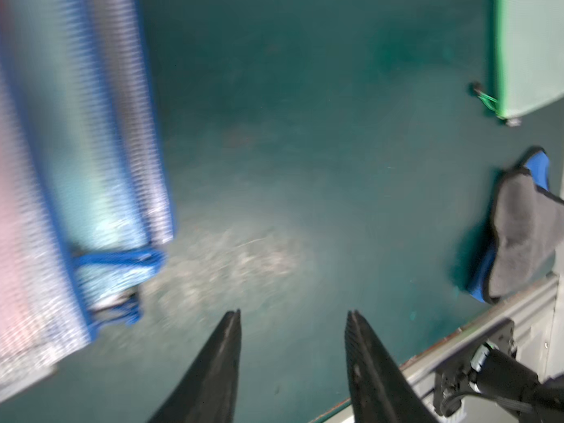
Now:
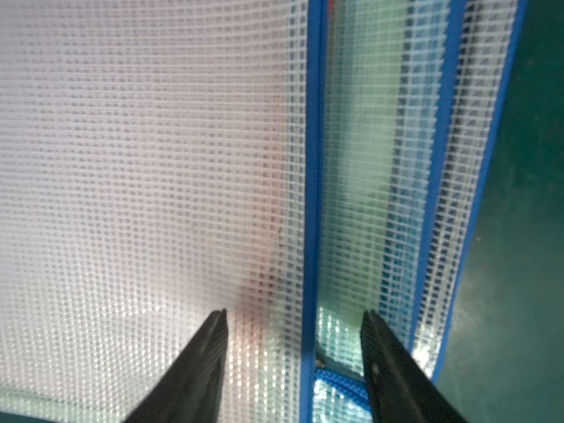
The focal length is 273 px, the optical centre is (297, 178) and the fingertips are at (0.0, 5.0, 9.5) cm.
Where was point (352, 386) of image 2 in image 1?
[124, 255]
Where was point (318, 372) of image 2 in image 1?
[82, 260]
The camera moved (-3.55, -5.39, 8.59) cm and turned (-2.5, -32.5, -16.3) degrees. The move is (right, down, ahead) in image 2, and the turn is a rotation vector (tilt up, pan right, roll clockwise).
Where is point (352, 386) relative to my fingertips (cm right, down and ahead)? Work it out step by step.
In image 1: (124, 255)
Lens distortion: small
Corrected for the turn = (124, 255) rotated by (2.5, 32.5, 16.3) degrees = (287, 208)
Disparity in y = 208 - 386 = -178 px
Pixels from centre = 208 - 178 = 30 px
Depth = (focal length × move down - pixels from centre × move ahead) / disparity = (273 × (-5.39) - 30 × 8.59) / (-178) = (-1471.47 - 257.7) / (-178) = -1729.17 / (-178) = 9.7 cm
Right of the camera ≈ 2.0 cm
Down from the camera ≈ 7.0 cm
From the fingertips = (right, down, depth) - fingertips = (2.0, 7.0, 9.7) - (0.0, 5.0, 9.5) = (2.0, 2.0, 0.2) cm
Between the fingers? no
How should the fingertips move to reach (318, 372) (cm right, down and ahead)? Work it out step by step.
In image 1: (82, 260)
Lens distortion: small
Corrected for the turn = (82, 260) rotated by (2.5, 32.5, 16.3) degrees = (260, 201)
Disparity in y = 201 - 372 = -171 px
Pixels from centre = 201 - 178 = 23 px
Depth = (focal length × move down - pixels from centre × move ahead) / disparity = (273 × (-5.39) - 23 × 8.59) / (-171) = (-1471.47 - 197.57) / (-171) = -1669.04 / (-171) = 9.8 cm
Right of the camera ≈ 0.8 cm
Down from the camera ≈ 6.5 cm
From the fingertips = (right, down, depth) - fingertips = (0.8, 6.5, 9.8) - (0.0, 5.0, 9.5) = (0.8, 1.5, 0.3) cm
Between the fingers? maybe
